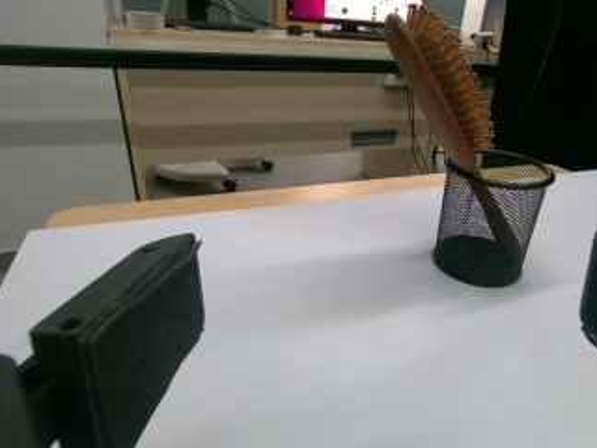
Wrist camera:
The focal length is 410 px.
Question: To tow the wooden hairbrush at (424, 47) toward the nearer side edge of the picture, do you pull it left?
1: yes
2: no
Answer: 2

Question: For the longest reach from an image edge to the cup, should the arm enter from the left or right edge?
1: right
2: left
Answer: 2

